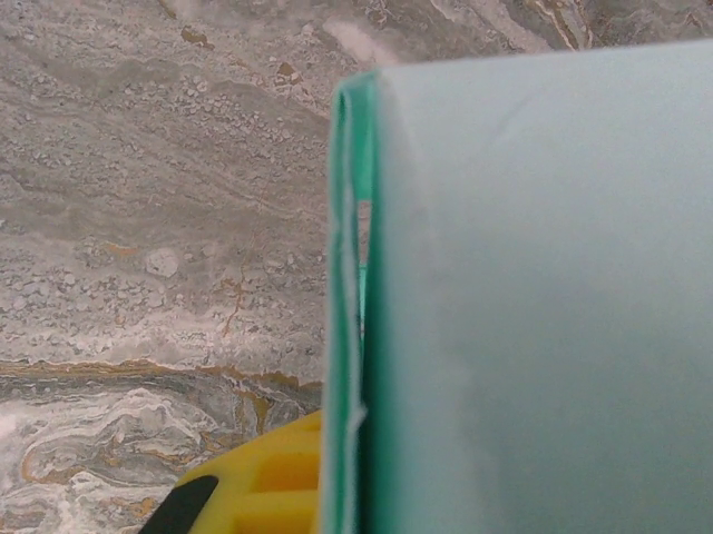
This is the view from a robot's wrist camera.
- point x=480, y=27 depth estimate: 0.19 metres
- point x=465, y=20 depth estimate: 0.19 metres
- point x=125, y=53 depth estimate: 0.15 metres
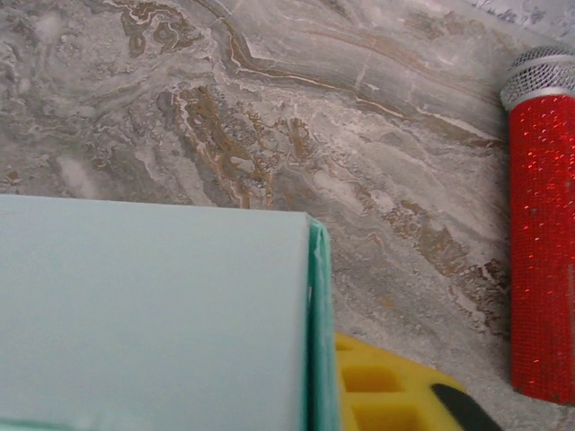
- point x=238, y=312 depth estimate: 0.07 metres
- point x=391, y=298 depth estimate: 0.21 metres
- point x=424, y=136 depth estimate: 0.25 metres
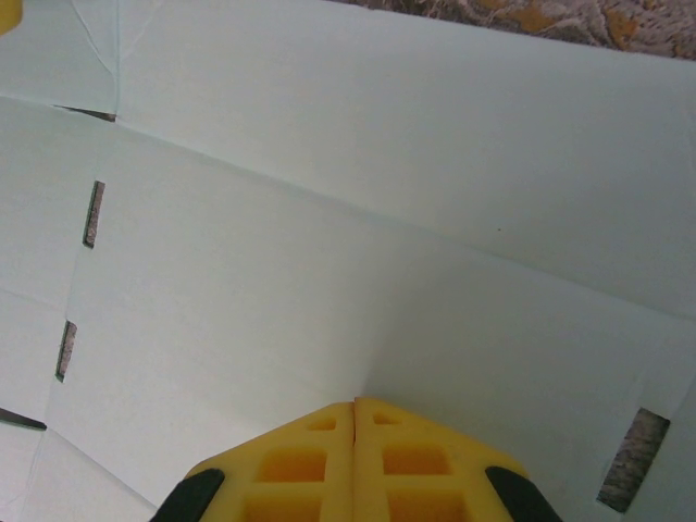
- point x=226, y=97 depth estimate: 0.11 metres
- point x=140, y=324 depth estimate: 0.12 metres
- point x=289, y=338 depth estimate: 0.10 metres
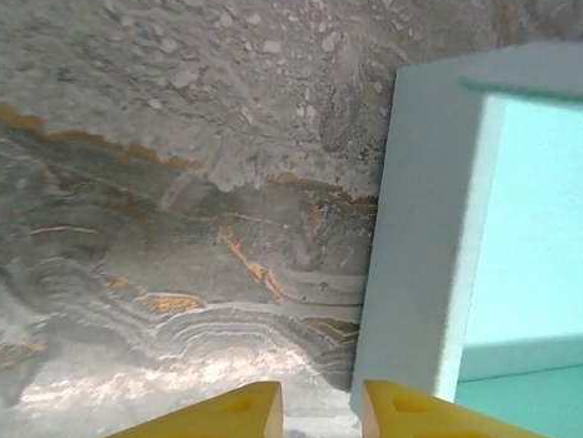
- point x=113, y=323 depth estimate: 0.12 metres
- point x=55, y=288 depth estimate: 0.12 metres
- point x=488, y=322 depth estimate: 0.16 metres
